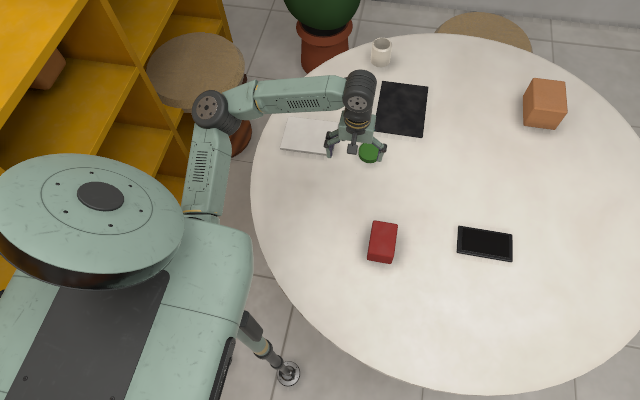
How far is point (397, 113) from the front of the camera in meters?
1.416

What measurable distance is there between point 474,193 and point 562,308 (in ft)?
1.249

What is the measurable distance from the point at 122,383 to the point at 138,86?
4.103 ft

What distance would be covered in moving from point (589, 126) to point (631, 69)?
5.243ft

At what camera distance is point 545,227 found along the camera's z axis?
1.214 metres

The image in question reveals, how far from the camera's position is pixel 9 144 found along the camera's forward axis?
1.345m

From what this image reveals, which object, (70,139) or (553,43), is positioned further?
(553,43)

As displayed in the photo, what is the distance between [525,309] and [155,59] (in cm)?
179.7

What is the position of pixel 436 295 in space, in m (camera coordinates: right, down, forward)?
(0.307, 0.252, 1.133)

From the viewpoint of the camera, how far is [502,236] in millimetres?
1194

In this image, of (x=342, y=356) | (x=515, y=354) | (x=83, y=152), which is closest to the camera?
(x=515, y=354)

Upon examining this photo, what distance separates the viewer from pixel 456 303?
3.679ft

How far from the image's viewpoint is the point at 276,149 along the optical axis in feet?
4.496

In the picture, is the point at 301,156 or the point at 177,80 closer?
the point at 301,156

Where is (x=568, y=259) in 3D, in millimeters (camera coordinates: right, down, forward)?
(676, 162, 1168)

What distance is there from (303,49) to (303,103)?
1651 mm

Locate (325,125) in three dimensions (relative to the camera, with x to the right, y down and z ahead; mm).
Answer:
(18, -242, 1392)

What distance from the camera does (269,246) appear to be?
121.4cm

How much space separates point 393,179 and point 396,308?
39.2 cm

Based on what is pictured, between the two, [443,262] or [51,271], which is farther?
[443,262]

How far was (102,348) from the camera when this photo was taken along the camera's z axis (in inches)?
24.75

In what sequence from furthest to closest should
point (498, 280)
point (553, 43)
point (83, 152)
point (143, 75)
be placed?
point (553, 43) > point (143, 75) > point (83, 152) > point (498, 280)

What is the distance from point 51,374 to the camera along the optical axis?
614 mm
